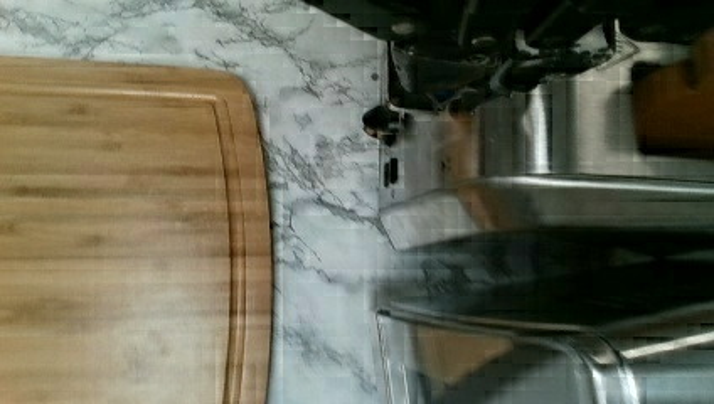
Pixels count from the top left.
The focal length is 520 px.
Give the depth of the small black knob at [381, 122] relative to the camera. Measure in centimeters.
approximately 31.8 cm
Give the depth of the point at [470, 261] relative to the camera. Measure in centimeters.
approximately 38.2 cm
Give the depth of the point at [322, 142] relative to the camera. Measure in centimeters.
approximately 37.3 cm
Give the depth of the point at [167, 159] relative to the camera. Measure in centimeters.
approximately 33.2 cm
Give the depth of the point at [645, 372] relative to the camera. Measure in centimeters.
approximately 17.0 cm
Give the depth of the point at [223, 228] relative to the camera. Measure in centimeters.
approximately 33.4 cm
